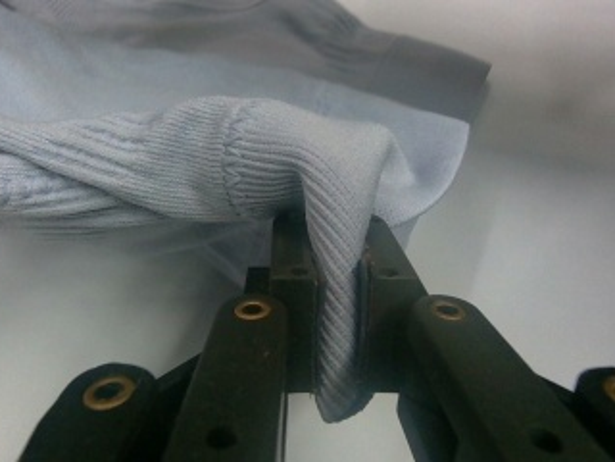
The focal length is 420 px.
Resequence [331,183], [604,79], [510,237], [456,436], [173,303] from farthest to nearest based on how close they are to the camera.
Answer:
[604,79] > [510,237] > [173,303] > [331,183] > [456,436]

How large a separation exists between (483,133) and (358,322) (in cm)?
19.6

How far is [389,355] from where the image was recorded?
0.266 ft

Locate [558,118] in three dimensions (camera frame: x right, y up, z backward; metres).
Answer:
(0.146, 0.066, -0.250)

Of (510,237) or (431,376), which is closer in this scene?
(431,376)

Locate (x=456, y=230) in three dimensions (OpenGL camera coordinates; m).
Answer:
(0.075, 0.001, -0.214)

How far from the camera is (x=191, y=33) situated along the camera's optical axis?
252 millimetres

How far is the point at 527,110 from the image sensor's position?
25.2cm

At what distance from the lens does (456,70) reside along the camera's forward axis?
0.26 meters

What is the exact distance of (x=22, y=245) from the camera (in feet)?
0.65

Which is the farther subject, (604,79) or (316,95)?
(604,79)

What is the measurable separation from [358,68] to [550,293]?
159 millimetres

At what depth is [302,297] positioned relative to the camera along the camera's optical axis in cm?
7.9

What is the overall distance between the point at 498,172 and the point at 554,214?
0.04m

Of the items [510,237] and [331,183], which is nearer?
[331,183]

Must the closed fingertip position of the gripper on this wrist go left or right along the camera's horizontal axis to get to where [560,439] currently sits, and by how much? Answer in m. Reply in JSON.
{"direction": "right", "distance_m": 0.025}

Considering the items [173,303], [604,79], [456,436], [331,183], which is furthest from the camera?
[604,79]

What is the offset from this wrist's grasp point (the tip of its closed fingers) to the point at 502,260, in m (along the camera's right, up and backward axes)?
(0.091, -0.007, -0.093)

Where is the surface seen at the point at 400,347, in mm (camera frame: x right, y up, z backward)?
(17, -22, -79)

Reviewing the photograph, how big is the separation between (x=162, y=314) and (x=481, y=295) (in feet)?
0.49

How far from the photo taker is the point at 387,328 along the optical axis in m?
0.08

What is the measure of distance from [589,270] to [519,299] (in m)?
0.04

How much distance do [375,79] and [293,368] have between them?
0.674 ft

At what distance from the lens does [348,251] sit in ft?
0.29

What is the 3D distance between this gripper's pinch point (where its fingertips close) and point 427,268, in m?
0.10

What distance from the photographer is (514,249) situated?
0.21m

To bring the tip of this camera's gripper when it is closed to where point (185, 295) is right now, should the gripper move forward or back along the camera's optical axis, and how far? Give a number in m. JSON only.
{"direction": "forward", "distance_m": 0.078}
